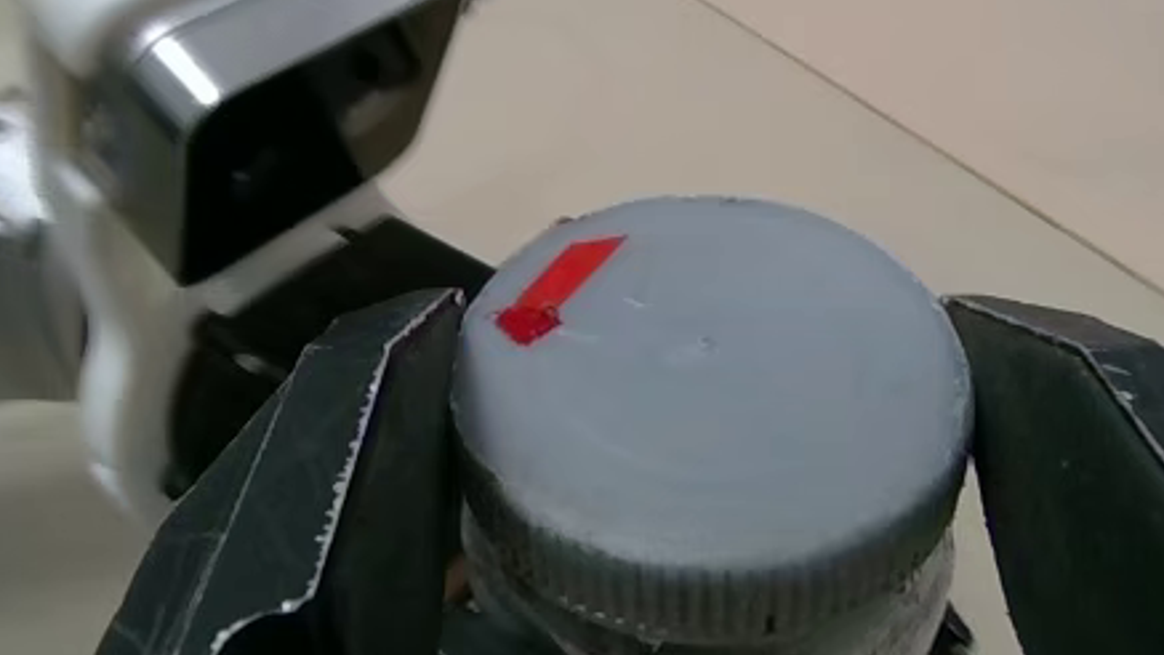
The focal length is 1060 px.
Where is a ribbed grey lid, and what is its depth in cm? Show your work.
Position in the image: (715, 390)
Opposite edges: (454, 400), (969, 440)
Size in the image = √((969 - 454)² + (440 - 400)²) = 517 px
Real size ≈ 4.4 cm
Depth = focal length · real size / size in the image = 1060 · 4.4 / 517 = 9.0 cm
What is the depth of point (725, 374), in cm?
9.2
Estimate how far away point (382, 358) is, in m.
0.081
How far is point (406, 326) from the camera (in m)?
0.088
